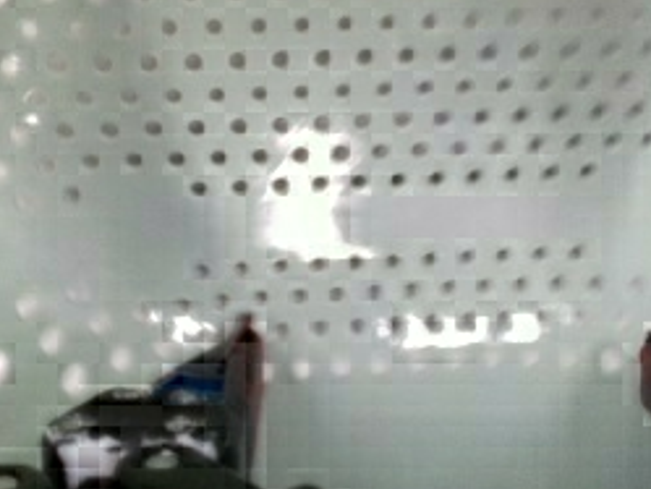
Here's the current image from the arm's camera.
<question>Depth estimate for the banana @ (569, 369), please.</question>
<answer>The camera can't see the banana from here.</answer>
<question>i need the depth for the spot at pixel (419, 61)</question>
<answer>Estimated at 0.194 m.</answer>
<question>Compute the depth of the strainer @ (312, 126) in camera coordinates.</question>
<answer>About 0.196 m from the camera.</answer>
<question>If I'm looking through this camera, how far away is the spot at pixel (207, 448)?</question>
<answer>I'd estimate 0.110 m.</answer>
